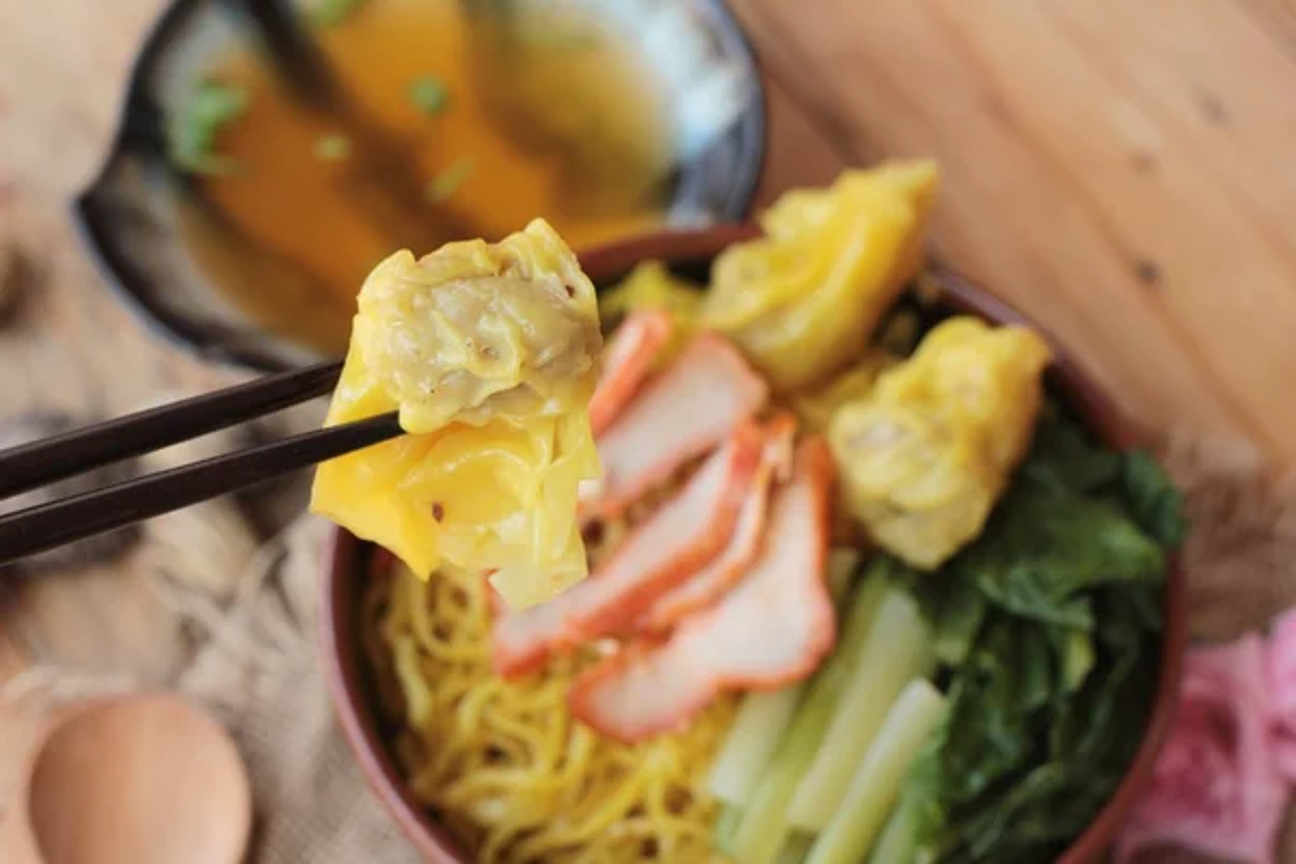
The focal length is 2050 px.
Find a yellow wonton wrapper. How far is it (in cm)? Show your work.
Location: (471, 411)
Opposite edges: (463, 567), (484, 243)
Size in pixels = √((484 - 463)² + (567 - 243)²) = 325 px
True size ≈ 5.5 cm
Depth = focal length · true size / size in pixels = 2050 · 5.5 / 325 = 34.7 cm
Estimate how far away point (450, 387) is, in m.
0.340
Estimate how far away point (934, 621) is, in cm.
44.9
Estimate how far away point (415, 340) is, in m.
0.338
